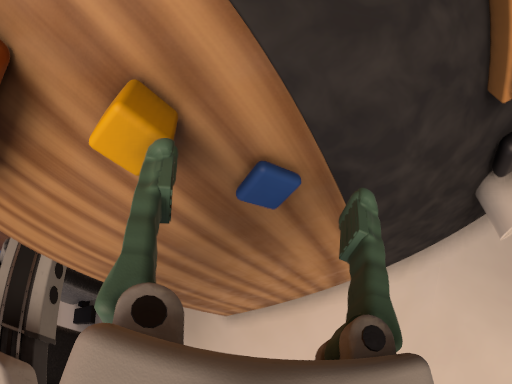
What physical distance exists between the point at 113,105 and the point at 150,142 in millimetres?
29

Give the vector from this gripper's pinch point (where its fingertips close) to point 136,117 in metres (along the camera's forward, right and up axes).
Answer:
(-0.027, -0.067, 0.033)

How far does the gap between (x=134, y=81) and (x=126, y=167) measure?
0.052 m

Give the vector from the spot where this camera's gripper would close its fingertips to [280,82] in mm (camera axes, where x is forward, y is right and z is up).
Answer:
(7, 10, 65)

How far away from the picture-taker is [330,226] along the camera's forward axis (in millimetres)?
293

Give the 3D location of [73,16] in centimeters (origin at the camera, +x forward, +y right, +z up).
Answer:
(8.2, -10.4, 10.0)

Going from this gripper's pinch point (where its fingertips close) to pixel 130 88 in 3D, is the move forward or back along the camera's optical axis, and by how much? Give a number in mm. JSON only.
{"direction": "back", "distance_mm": 22}

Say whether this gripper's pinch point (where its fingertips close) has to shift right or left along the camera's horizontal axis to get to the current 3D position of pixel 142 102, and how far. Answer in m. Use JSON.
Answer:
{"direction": "left", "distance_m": 0.068}

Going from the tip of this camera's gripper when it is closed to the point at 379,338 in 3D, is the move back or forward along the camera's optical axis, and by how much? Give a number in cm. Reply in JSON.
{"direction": "back", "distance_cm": 7.9}

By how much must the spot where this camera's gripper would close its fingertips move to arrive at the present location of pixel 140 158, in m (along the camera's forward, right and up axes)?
(-0.009, -0.072, 0.015)

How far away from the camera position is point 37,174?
0.529 ft

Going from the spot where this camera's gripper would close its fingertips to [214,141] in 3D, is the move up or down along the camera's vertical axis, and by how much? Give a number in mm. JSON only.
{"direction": "up", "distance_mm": 32}

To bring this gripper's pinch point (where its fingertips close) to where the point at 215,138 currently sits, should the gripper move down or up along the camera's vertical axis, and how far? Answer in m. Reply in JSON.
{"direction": "up", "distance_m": 0.034}

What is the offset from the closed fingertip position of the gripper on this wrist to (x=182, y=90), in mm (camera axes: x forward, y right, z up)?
(2, -52, 59)

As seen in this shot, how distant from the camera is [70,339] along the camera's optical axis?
0.663m

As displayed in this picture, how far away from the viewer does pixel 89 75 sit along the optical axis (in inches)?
4.49

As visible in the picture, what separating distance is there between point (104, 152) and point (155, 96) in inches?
1.80

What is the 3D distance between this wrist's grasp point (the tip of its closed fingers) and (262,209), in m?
0.112

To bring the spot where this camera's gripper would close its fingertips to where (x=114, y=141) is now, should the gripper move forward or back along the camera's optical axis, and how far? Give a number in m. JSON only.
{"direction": "back", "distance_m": 0.021}

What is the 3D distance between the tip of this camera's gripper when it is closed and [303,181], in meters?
0.093
